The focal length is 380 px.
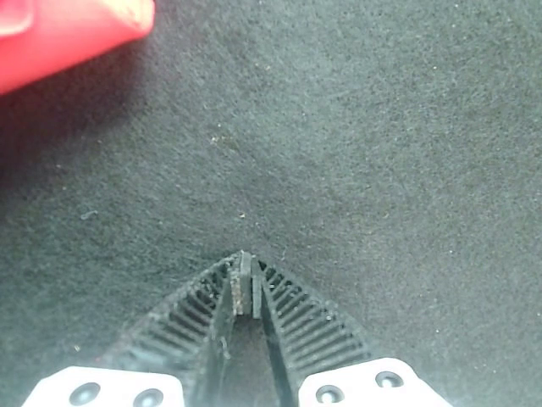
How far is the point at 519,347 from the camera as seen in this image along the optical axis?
14.4cm

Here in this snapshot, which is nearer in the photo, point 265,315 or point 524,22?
point 265,315

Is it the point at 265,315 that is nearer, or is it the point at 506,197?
the point at 265,315

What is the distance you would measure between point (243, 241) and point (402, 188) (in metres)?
0.06

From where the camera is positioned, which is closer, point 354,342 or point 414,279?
point 354,342

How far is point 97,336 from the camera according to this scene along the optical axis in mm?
119

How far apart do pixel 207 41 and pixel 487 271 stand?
0.12 meters

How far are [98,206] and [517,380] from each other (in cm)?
16.3

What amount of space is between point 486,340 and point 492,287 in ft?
0.07

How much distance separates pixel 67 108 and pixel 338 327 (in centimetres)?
10.0

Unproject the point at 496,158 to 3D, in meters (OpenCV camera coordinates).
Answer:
(0.082, -0.014, 0.137)

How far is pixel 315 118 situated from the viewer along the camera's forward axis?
0.417 feet

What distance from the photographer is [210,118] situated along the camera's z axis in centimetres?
12.2

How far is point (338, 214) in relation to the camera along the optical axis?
13.1 centimetres

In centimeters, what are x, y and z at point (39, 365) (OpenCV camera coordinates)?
(-7.2, 5.3, 12.1)

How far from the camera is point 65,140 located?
4.62 inches

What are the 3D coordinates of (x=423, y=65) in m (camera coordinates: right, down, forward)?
(0.053, -0.045, 0.131)

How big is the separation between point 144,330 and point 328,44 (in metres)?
0.10

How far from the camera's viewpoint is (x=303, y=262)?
0.428ft

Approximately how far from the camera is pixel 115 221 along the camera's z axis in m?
0.12

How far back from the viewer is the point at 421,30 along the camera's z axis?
0.13 metres
